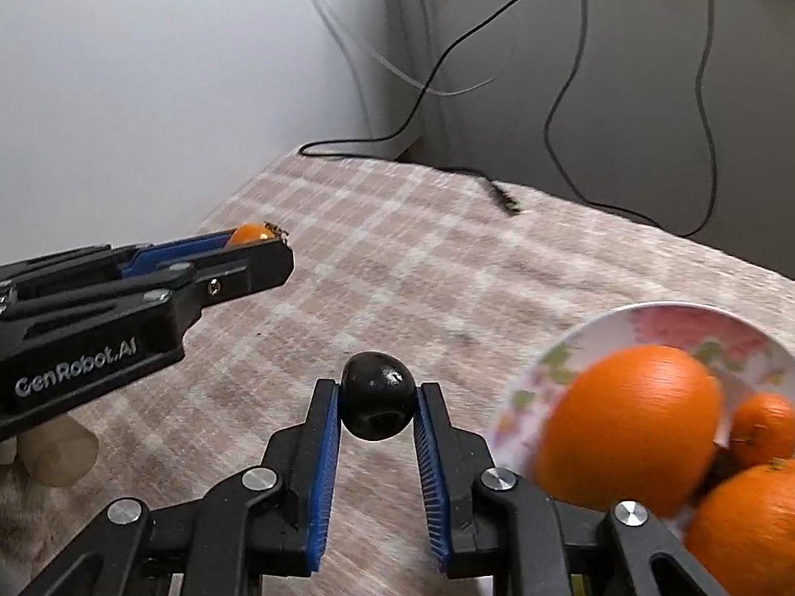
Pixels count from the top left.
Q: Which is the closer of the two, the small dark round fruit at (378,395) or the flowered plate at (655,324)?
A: The small dark round fruit
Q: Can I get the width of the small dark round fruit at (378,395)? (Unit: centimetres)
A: Around 2.0 cm
